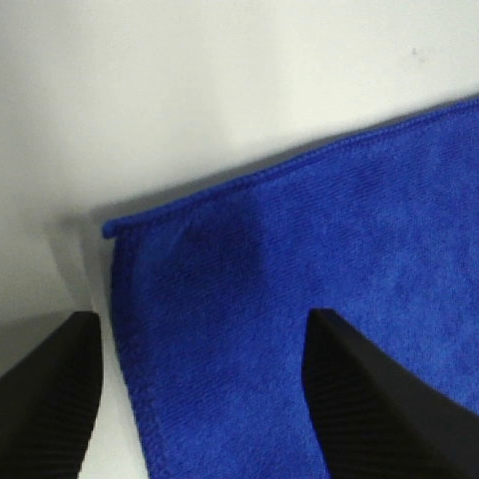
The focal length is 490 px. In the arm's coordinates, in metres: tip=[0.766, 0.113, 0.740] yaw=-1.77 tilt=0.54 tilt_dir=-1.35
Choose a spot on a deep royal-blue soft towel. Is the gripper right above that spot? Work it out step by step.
Deep royal-blue soft towel: at (388, 227)
Going straight down, the gripper lands at: (168, 324)
Error right in the picture ≈ 0.089 m
Error up in the picture ≈ 0.021 m
Picture right, in the arm's axes = (cos(yaw), sin(yaw)) = (cos(-1.77), sin(-1.77)) = (-0.198, -0.980)
Picture up, in the arm's axes = (-sin(yaw), cos(yaw)) = (0.980, -0.198)
Move = error right × picture right + error up × picture up = 0.089 × (-0.198, -0.980) + 0.021 × (0.980, -0.198) = (0.003, -0.091) m
Goal = tip + move = (0.766, 0.113) + (0.003, -0.091) = (0.769, 0.022) m
Distance to move = √(0.003² + (-0.091)²) = 0.091 m
Lined up (within 0.02 m)? 0.091 ≥ 0.02, so no
